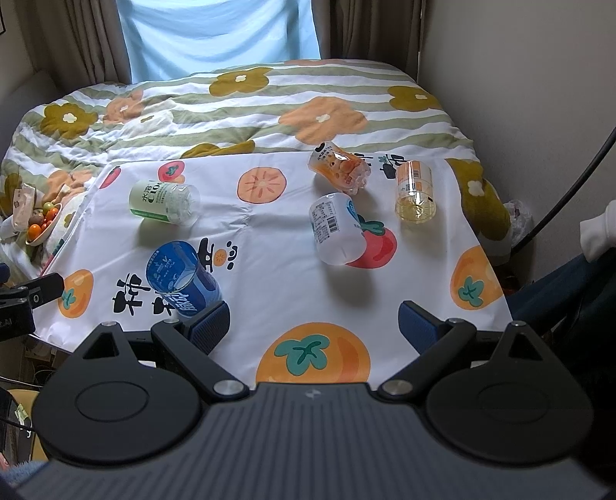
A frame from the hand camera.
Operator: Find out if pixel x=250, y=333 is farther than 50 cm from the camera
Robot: No
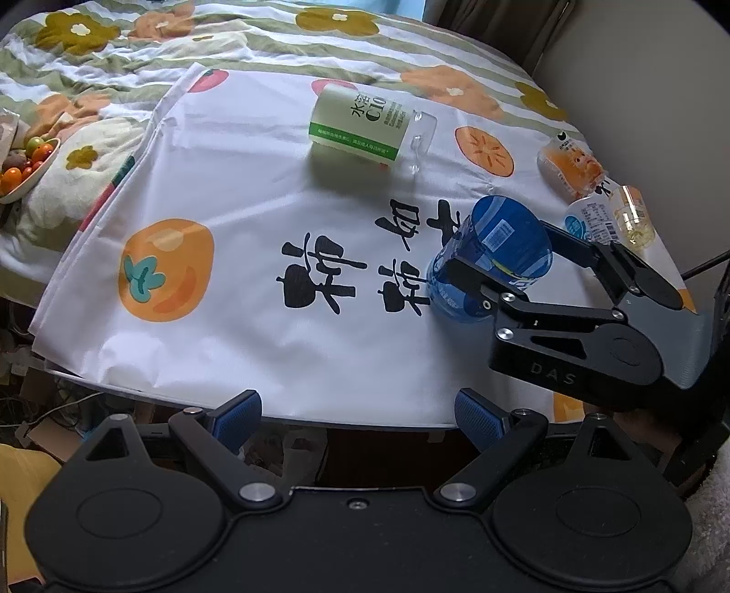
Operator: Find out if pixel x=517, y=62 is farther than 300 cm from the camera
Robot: No
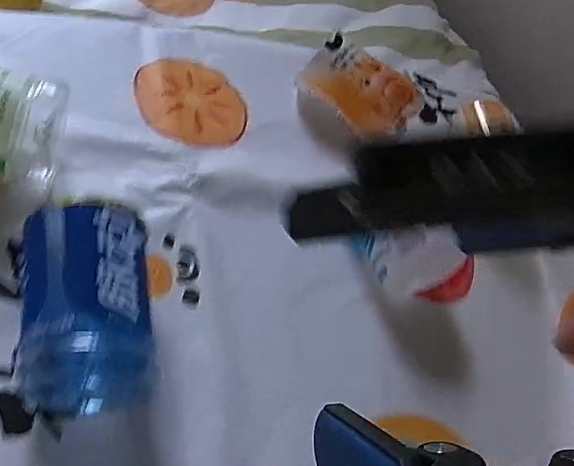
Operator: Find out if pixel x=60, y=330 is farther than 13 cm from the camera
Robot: Yes
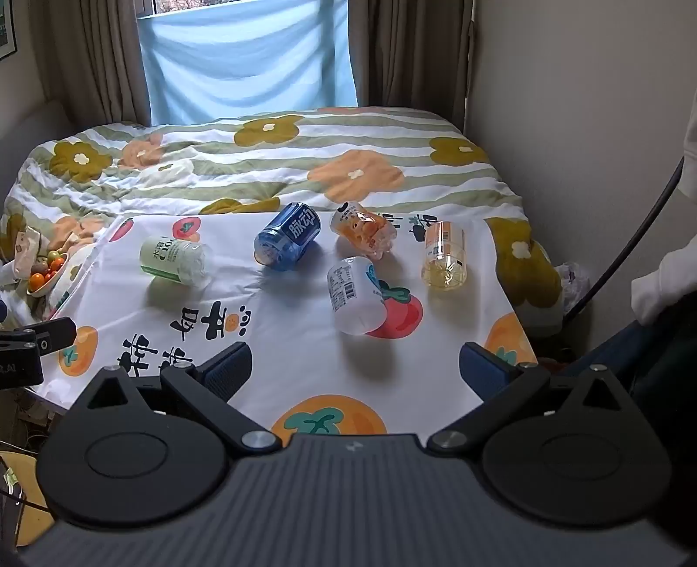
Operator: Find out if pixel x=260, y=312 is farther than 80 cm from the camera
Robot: No
